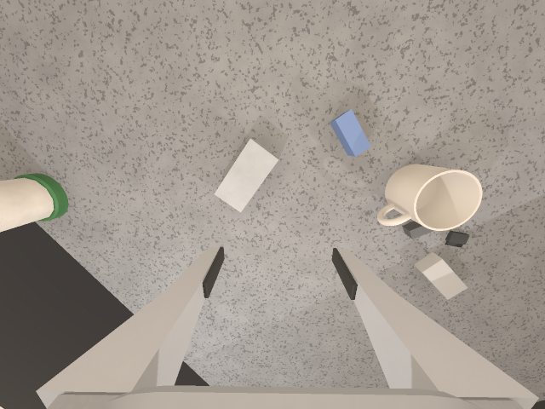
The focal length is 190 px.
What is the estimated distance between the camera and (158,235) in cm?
38.2

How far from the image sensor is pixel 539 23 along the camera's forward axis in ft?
0.836

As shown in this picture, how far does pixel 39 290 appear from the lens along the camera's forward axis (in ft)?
5.524

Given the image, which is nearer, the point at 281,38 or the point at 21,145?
the point at 281,38

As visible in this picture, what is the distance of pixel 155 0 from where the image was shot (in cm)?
26.9

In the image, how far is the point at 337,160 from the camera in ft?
1.053

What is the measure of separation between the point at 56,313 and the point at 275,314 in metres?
2.519

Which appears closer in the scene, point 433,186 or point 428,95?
point 428,95

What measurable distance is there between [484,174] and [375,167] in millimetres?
177

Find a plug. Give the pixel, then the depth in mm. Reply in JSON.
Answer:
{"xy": [456, 239], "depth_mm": 342}

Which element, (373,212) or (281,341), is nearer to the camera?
(373,212)

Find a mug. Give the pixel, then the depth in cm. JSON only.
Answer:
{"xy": [436, 198], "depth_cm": 31.9}

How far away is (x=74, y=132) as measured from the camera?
330 millimetres

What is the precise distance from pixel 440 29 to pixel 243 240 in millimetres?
439

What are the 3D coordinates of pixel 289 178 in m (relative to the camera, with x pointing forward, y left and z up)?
(0.334, -0.031, 0.045)

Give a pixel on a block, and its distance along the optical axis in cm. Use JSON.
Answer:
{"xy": [246, 175], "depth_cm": 30.0}

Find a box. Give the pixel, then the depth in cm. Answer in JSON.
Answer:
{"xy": [440, 275], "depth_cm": 34.7}

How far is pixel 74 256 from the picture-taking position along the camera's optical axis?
408 mm

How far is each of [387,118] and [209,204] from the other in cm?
33.1

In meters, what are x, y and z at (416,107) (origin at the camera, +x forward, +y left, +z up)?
(0.292, -0.221, 0.148)

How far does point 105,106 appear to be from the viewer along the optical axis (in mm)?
315
